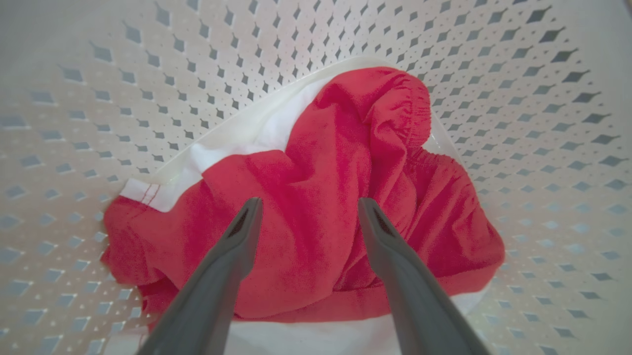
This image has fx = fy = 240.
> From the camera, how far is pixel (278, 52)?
14.4 centimetres
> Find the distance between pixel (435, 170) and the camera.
15.9 centimetres
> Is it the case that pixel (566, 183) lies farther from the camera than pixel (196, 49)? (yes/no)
yes
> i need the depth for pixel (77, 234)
12.2 centimetres
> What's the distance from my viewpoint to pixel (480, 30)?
12.9 centimetres
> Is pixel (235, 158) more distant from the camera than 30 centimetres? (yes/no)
no
